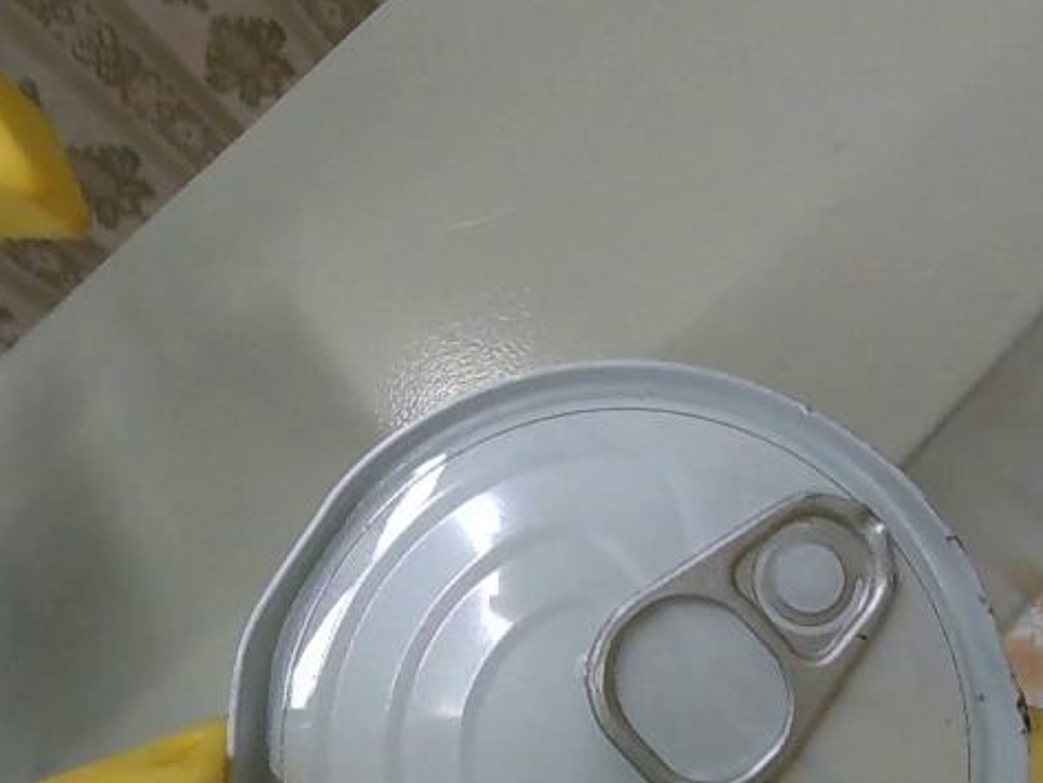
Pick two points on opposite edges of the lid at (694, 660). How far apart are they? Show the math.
Physical size ≈ 7.3 cm
Opposite edges: (239, 660), (1002, 660)
Apparent size = 1002 - 239 = 763 px
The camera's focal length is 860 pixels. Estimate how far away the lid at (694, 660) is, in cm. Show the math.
Distance from the camera = focal length * physical size / apparent size = 860 * 7.3 / 763 = 8.2 cm
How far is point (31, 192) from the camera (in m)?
0.131
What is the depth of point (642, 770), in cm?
7.9
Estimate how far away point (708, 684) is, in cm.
8.0
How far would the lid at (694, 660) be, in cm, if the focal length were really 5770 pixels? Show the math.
Distance from the camera = focal length * physical size / apparent size = 5770 * 7.3 / 763 = 55.2 cm
